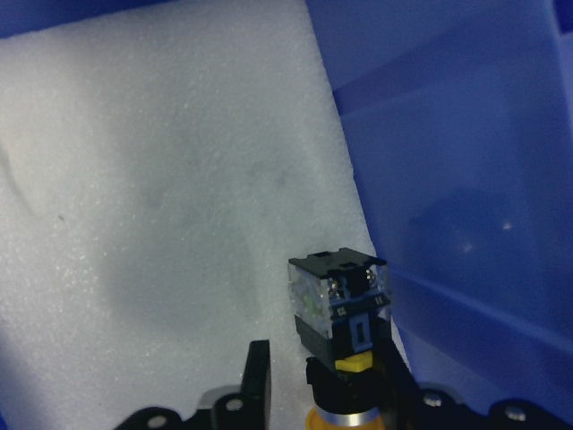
Euclidean distance the white foam at pixel (162, 179) to the spot at pixel (192, 237) (inches)	1.1
measured depth of the white foam at pixel (162, 179) (inches)	6.7
the yellow button at pixel (355, 363)/the spot at pixel (546, 54) closer to camera	spot at pixel (546, 54)
